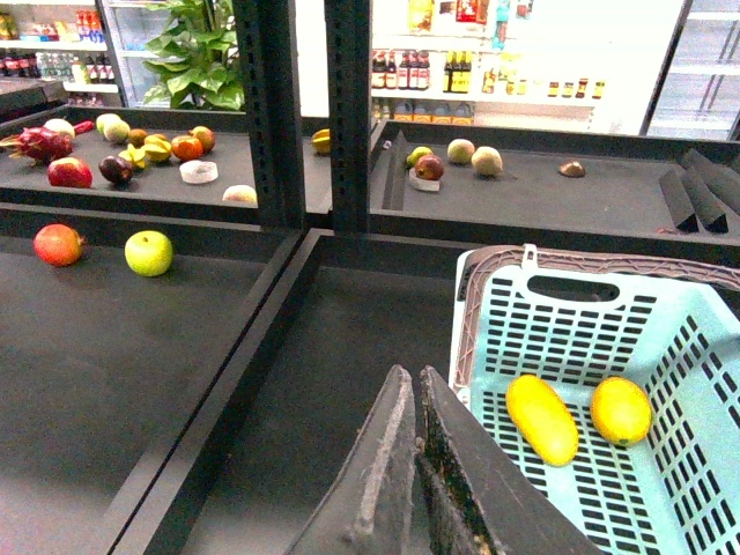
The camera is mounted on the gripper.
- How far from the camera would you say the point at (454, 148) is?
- Approx. 144.5 cm.
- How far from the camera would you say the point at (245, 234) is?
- Approx. 88.5 cm.
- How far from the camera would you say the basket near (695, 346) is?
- Approx. 50.6 cm.
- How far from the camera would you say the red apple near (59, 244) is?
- Approx. 86.4 cm.
